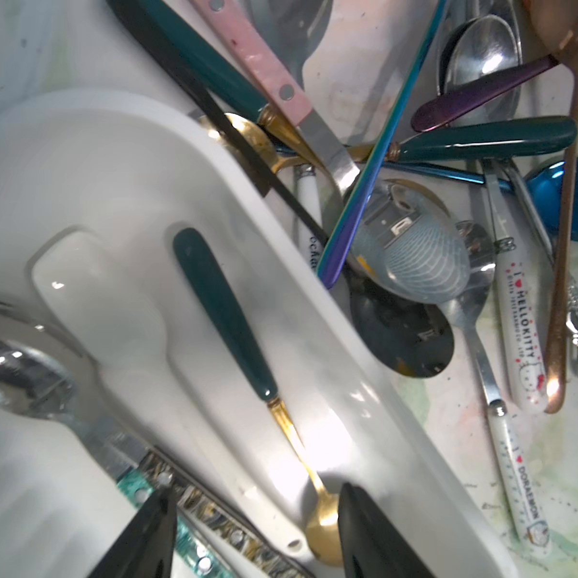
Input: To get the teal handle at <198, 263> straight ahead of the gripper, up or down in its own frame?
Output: Shift up.
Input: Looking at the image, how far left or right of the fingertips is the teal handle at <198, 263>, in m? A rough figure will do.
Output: Should be 0.03 m left.
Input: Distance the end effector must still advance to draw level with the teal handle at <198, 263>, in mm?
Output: Approx. 78 mm.
